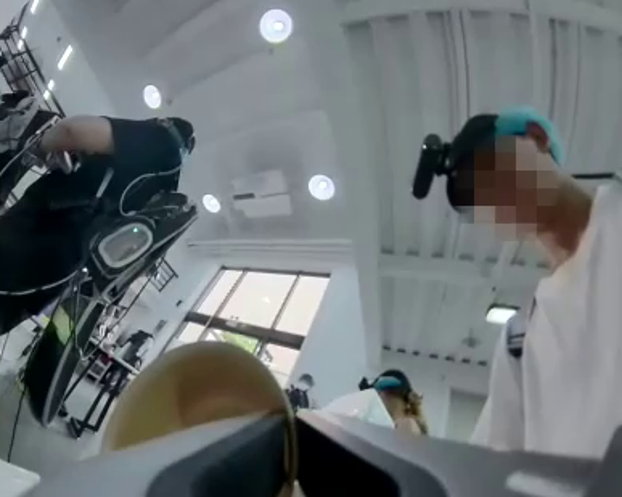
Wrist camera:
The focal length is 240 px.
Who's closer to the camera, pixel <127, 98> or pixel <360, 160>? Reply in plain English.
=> From the camera's viewpoint, the closer of pixel <127, 98> and pixel <360, 160> is pixel <360, 160>.
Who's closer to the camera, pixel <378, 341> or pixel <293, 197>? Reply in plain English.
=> From the camera's viewpoint, the closer of pixel <378, 341> and pixel <293, 197> is pixel <378, 341>.
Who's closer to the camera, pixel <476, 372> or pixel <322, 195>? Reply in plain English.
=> From the camera's viewpoint, the closer of pixel <476, 372> and pixel <322, 195> is pixel <476, 372>.
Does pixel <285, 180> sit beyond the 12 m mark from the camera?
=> No
